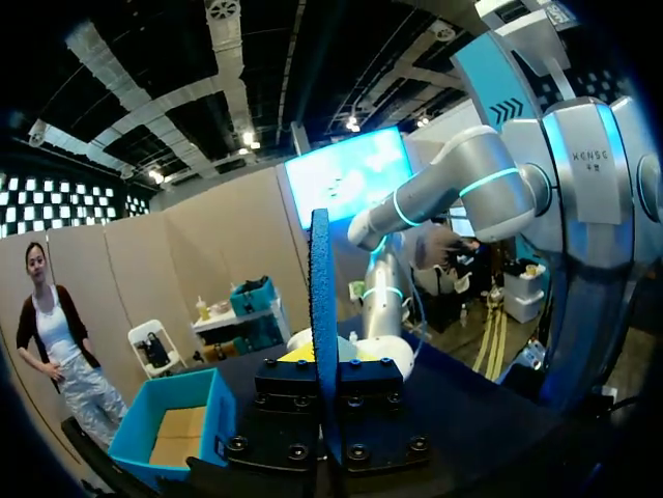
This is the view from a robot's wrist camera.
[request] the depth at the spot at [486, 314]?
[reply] approximately 173.6 centimeters
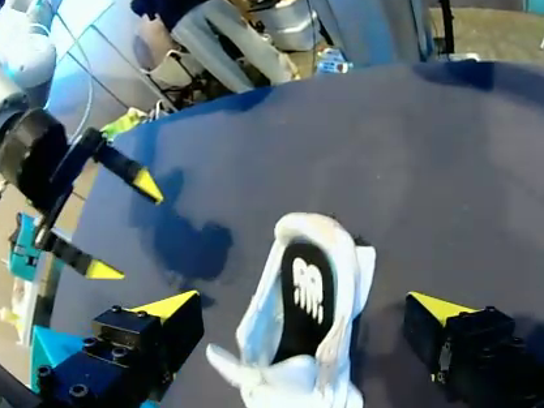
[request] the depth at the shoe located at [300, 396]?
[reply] approximately 17.5 centimeters
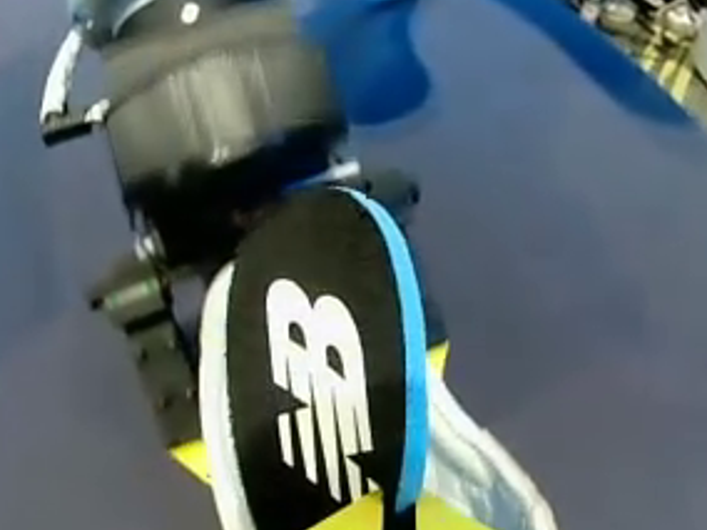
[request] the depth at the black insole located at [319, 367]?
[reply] approximately 12.8 centimeters
